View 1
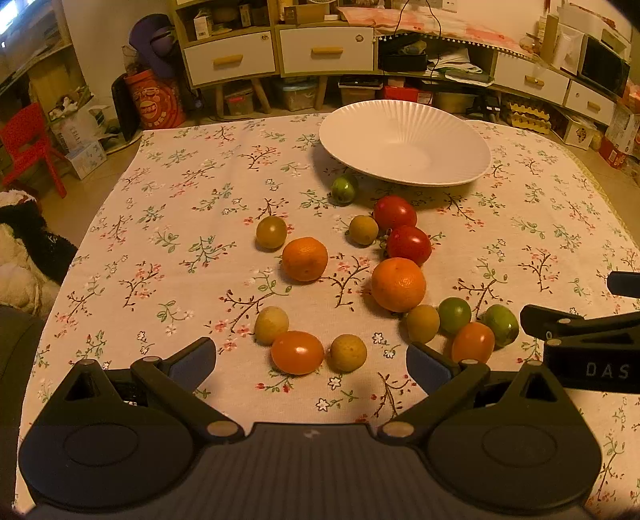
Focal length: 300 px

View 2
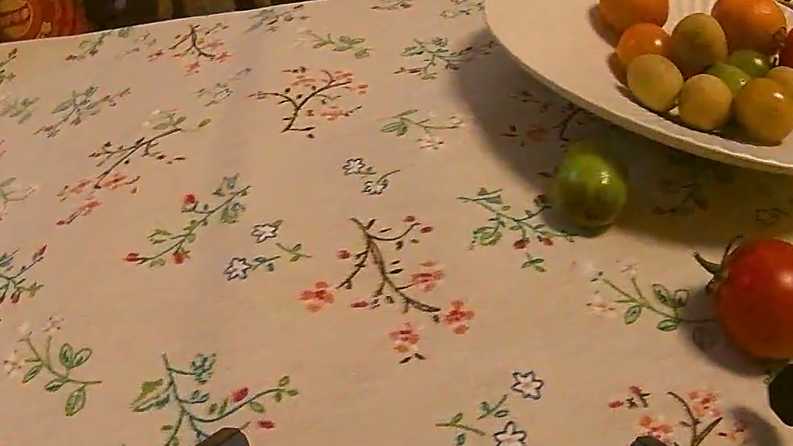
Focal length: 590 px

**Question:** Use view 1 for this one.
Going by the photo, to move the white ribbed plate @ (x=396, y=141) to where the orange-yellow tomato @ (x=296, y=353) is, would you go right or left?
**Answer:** left

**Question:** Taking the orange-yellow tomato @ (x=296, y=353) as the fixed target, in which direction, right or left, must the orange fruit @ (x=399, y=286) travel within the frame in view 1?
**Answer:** left

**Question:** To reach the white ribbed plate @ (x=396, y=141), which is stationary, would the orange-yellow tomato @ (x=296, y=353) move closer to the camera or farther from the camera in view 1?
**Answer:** farther

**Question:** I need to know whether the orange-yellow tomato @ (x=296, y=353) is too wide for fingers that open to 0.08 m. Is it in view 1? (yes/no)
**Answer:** no

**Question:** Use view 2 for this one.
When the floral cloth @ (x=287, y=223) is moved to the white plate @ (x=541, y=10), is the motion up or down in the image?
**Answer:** up

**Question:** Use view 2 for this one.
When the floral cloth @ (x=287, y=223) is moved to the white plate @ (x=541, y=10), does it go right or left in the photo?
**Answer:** right

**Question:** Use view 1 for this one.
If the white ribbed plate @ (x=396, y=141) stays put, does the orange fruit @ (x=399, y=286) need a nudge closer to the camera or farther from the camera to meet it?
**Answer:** farther

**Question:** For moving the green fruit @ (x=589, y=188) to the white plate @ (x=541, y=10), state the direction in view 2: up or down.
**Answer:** up

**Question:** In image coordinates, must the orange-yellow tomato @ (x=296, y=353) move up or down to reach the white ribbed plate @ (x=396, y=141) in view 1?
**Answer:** up

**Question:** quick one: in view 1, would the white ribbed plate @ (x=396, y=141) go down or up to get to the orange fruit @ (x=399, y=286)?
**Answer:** down

